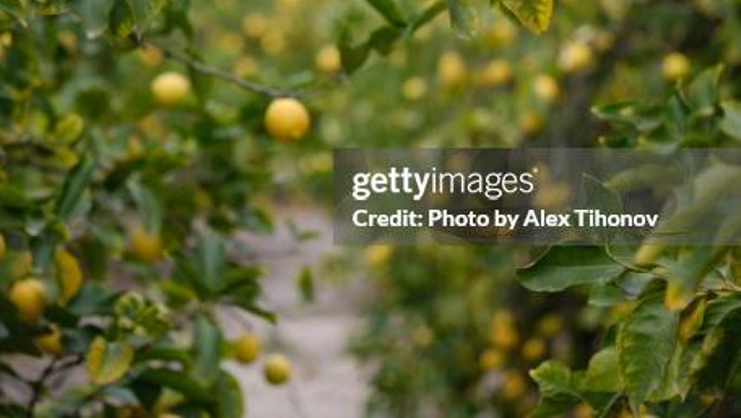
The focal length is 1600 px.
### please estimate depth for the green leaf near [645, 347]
About 143.6cm

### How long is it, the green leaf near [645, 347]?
About 10.3cm

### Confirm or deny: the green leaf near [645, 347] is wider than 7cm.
No

